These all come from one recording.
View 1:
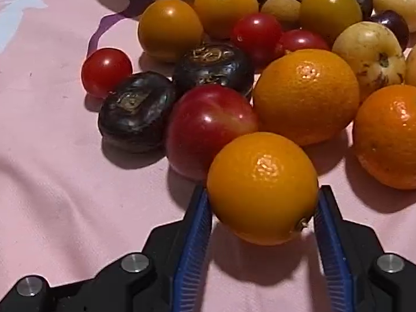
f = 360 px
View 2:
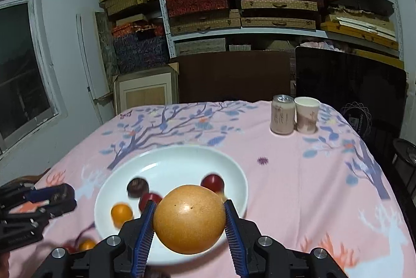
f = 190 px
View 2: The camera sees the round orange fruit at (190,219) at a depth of four inches.
